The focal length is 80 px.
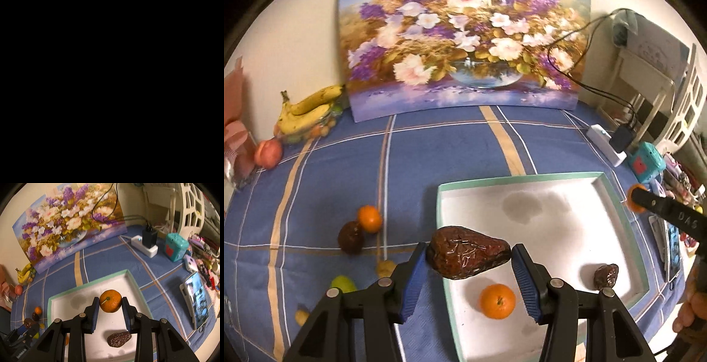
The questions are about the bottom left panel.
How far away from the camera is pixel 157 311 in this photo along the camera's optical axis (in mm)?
179

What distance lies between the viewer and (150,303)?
196 millimetres

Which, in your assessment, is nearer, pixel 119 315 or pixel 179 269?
pixel 119 315

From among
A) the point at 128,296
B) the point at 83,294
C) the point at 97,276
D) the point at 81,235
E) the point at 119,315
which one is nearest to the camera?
the point at 119,315

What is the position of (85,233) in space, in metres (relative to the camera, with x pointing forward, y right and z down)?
(0.353, -0.113, -0.211)

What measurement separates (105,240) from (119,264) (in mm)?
195

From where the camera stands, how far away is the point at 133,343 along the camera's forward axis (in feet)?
0.489

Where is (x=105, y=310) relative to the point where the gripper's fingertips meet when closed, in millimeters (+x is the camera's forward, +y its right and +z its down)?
(-16, -6, 10)

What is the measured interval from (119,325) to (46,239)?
473mm

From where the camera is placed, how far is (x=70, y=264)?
34.9 centimetres

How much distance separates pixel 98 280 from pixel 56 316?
0.196 m

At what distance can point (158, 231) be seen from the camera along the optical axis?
36.9 cm

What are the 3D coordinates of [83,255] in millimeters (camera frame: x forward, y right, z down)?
(363, -118, -100)

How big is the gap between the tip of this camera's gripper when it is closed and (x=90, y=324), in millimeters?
65

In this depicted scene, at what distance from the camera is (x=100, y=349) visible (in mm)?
154

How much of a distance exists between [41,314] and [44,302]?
5.7 centimetres

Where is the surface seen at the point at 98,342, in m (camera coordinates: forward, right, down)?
(0.166, -0.027, 0.163)

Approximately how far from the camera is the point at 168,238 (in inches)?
8.55

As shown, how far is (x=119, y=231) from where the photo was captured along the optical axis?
38.7cm

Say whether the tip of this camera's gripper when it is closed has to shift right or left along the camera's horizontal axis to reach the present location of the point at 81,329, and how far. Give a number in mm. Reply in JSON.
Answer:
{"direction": "left", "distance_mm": 24}

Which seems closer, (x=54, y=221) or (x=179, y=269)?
(x=179, y=269)

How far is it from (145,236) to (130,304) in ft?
0.726

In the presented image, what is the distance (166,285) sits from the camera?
0.690 feet

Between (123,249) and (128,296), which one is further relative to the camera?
(123,249)

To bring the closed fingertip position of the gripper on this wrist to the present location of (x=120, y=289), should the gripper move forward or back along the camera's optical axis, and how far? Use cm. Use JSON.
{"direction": "forward", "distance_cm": 10.8}

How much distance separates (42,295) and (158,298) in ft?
1.487

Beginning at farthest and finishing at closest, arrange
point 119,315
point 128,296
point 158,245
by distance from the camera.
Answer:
point 158,245 > point 128,296 > point 119,315
